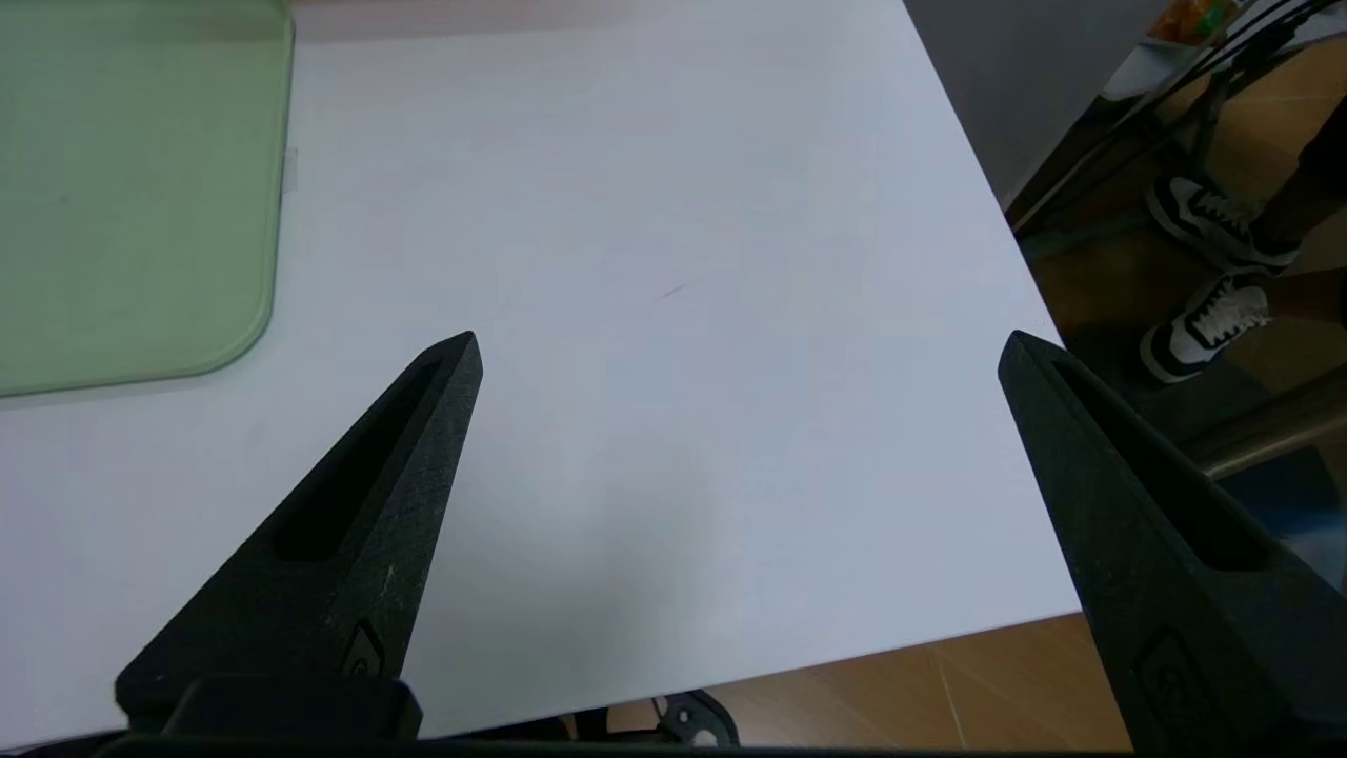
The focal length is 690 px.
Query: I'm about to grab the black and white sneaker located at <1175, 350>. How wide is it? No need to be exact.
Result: About 9 cm, judging by the image.
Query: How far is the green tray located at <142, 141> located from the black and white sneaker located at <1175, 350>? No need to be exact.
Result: I get 139 cm.
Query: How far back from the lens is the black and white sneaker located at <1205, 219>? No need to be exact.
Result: It's about 128 cm away.
